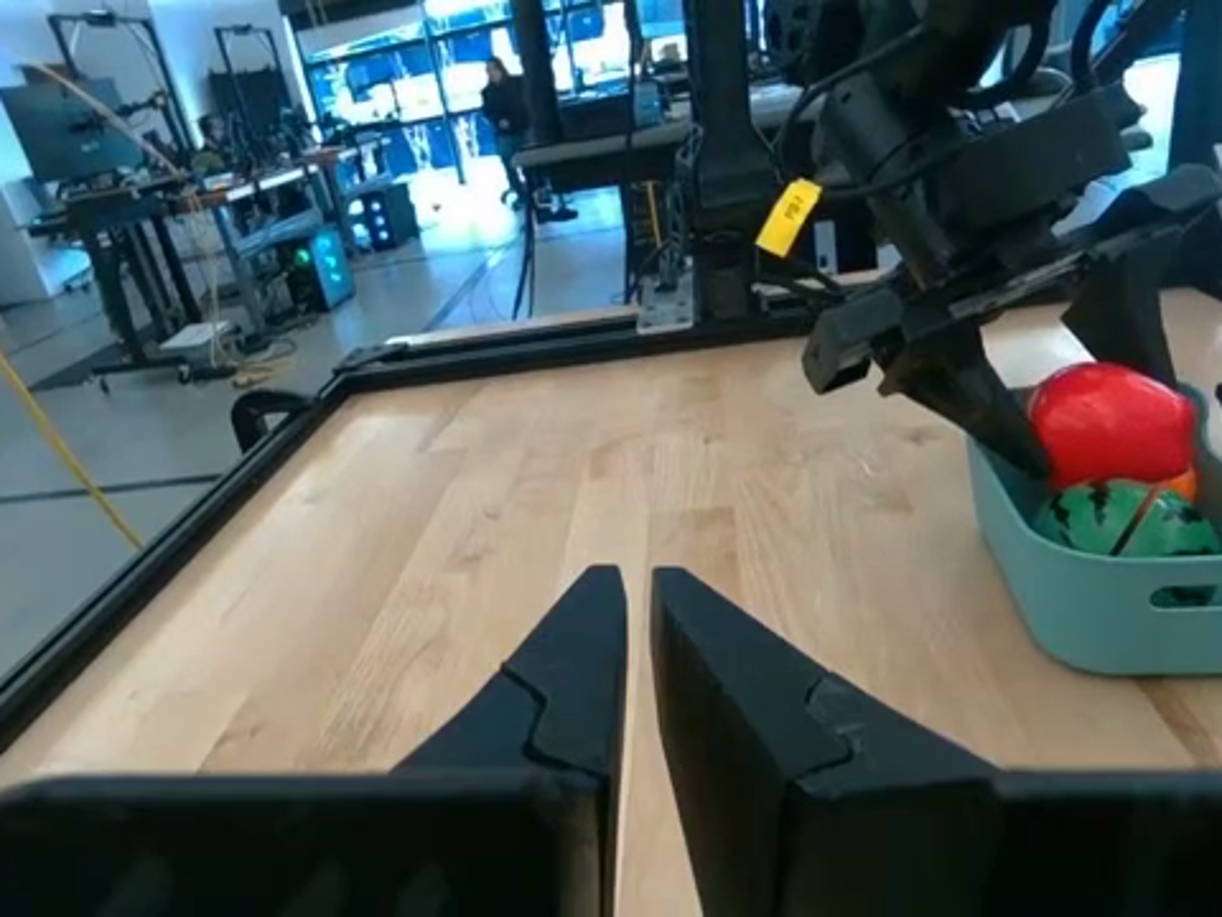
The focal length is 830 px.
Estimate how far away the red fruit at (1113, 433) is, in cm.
34.8
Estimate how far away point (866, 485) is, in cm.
47.0
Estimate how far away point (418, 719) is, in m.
0.362
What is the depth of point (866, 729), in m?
0.064
